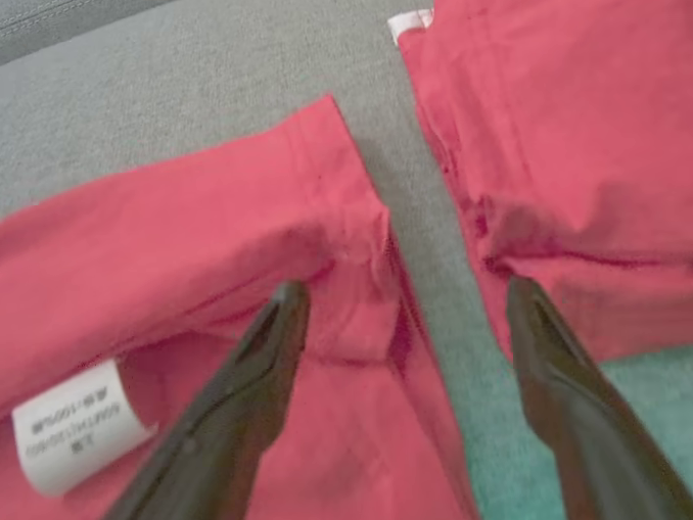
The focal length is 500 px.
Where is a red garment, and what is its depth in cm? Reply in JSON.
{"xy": [133, 271], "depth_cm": 12.2}
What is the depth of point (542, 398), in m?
0.084
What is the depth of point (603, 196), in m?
0.115
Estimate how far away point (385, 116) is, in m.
0.176
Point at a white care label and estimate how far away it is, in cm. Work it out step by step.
Position in the image: (78, 429)
Edges: (21, 462), (126, 397)
Span in the image = √((126 - 21)² + (462 - 397)²) = 123 px
True span ≈ 2.6 cm
Distance = focal length · true span / span in the image = 500 · 2.6 / 123 = 10.6 cm
